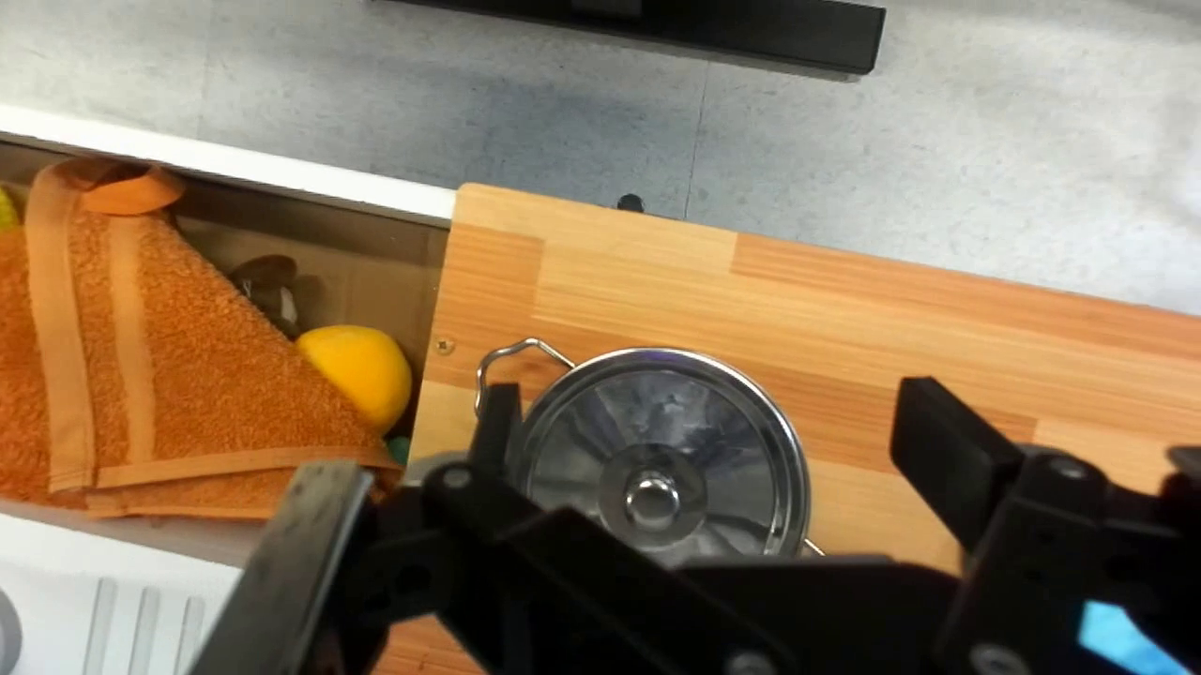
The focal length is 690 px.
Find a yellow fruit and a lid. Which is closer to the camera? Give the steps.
Yellow fruit: pixel (352, 352), depth ≈ 32.4 cm
Lid: pixel (661, 446), depth ≈ 23.2 cm
Depths: 23.2 < 32.4
Closer to the camera: lid
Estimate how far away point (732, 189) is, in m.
0.822
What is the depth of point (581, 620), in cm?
7.9
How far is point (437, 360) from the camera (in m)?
0.270
